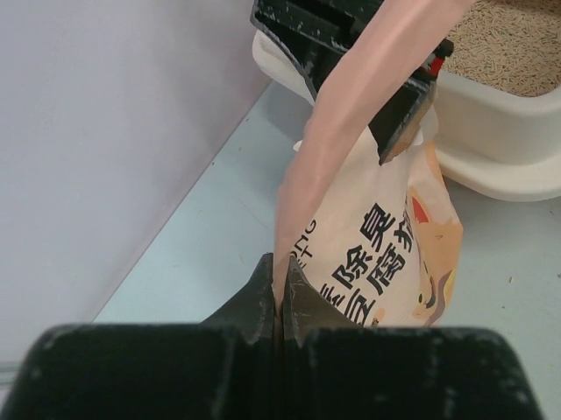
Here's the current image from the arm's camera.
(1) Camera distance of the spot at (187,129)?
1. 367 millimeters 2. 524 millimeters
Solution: 2
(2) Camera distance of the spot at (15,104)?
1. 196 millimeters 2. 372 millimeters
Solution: 2
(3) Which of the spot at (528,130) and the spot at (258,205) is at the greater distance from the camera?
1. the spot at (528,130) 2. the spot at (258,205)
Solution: 2
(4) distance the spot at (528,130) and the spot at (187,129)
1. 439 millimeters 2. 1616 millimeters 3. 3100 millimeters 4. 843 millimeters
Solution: 1
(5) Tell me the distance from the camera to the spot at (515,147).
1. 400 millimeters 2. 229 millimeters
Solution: 2
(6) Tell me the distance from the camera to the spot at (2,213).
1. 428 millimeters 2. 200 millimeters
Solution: 1
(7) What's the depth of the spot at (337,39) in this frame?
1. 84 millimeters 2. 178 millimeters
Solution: 2
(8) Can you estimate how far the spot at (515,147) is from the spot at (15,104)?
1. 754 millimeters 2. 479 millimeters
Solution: 2
